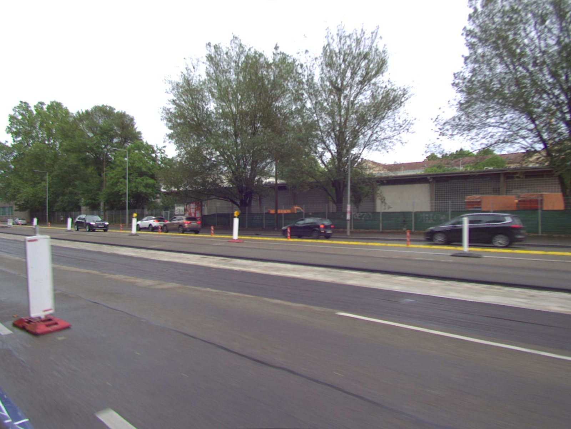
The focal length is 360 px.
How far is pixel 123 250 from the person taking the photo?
18.2 meters

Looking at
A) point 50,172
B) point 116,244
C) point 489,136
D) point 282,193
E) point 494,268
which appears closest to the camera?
point 494,268

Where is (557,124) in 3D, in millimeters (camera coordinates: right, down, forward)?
(14543, -4673, 19527)

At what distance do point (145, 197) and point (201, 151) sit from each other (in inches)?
965

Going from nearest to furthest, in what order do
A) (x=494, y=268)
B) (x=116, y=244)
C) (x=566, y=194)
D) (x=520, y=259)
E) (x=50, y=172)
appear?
1. (x=494, y=268)
2. (x=520, y=259)
3. (x=116, y=244)
4. (x=566, y=194)
5. (x=50, y=172)

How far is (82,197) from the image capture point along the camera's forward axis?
70.5 meters

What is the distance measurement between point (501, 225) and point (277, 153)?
16927 millimetres

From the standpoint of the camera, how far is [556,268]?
359 inches

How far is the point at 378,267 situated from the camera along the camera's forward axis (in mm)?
10004

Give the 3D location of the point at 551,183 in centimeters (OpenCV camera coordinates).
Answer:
(2198, -245, 3014)

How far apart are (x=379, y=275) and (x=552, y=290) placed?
345cm

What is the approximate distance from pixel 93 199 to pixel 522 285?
68093 millimetres

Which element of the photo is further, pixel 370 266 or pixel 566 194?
pixel 566 194

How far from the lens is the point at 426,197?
3645 cm

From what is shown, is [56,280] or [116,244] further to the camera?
[116,244]

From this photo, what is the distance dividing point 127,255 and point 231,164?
1621 centimetres

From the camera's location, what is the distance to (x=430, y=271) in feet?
30.1

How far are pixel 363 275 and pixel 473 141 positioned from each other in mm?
19162

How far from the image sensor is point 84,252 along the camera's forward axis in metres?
17.5

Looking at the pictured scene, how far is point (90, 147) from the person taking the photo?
5839 centimetres

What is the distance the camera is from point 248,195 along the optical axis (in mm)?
40140

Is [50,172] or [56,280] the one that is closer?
[56,280]

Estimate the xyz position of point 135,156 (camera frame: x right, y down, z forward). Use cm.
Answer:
(-2278, -854, 5331)
